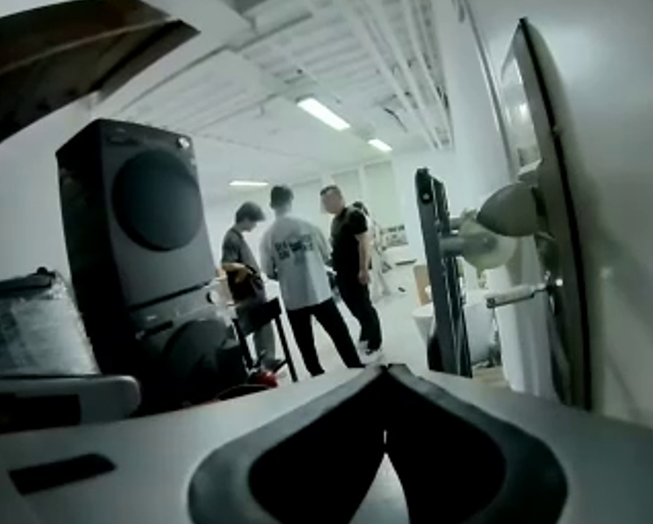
Give the depth of the spot near <547, 222> relative to the camera. I need it in m. Reply in plain English. The z-distance from the camera to the spot near <547, 222> is 0.180 m.
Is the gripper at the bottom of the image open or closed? Closed, or nearly so
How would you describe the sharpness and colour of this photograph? The photograph is somewhat blurry, with muted colours and a slight greenish tint.
how far is the spot at <329, 105> from the spot near <547, 222> in real life
I need it in m. Reply in plain English. A straight line from the spot near <547, 222> to the spot at <329, 105> would be 3.368 m long.
Find the distance between the spot at <645, 338> and the camera. I need it in m. Reply in plain English. The distance from the camera to the spot at <645, 338> is 0.096 m.
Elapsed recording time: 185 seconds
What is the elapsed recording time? The elapsed recording time is 185 seconds.
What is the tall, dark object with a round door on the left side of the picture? It appears to be a front-loading laundry machine, such as a washer or dryer, stacked on top of another unit.
